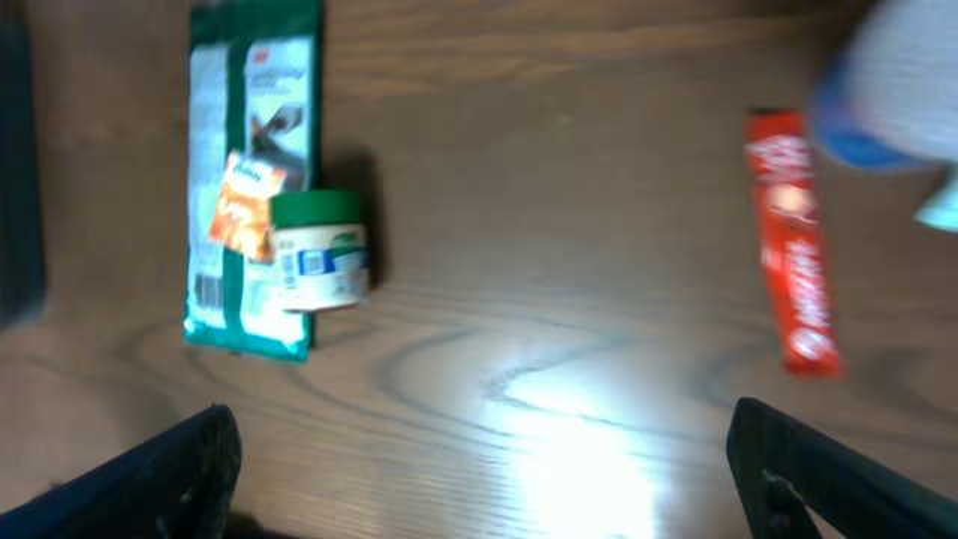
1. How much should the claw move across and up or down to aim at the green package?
Left 178 millimeters and up 77 millimeters.
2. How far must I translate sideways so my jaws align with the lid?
Left 104 millimeters.
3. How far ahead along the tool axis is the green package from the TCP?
360 millimeters.
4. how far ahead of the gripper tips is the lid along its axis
250 millimeters.
